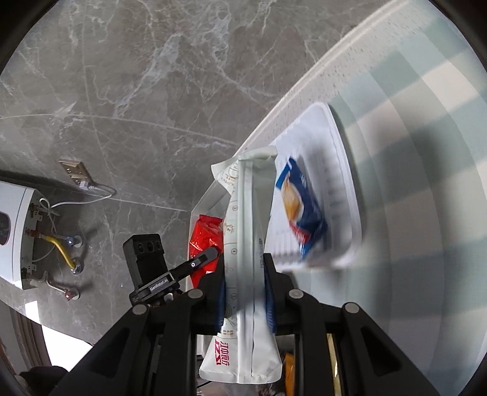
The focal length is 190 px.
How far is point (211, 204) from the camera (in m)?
0.609
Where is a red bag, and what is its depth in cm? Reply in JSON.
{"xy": [207, 234], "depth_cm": 24.9}
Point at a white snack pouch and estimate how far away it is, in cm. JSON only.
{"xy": [242, 354], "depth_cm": 7.8}
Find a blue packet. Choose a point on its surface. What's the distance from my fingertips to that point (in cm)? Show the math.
Where the fingertips would meet: pixel (245, 260), depth ≈ 12.9 cm
Blue packet: pixel (306, 220), depth ≈ 19.0 cm
Forward = object depth - fingertip depth = 19.0 - 12.9 = 6.1 cm
Right of the fingertips ≈ 6.6 cm
Down from the fingertips ≈ -2.4 cm
Distance = sqrt(forward^2 + right^2 + down^2) = sqrt(6.1^2 + 6.6^2 + (-2.4)^2) = 9.3 cm
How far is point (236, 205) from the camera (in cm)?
11.0
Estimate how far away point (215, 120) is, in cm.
27.5
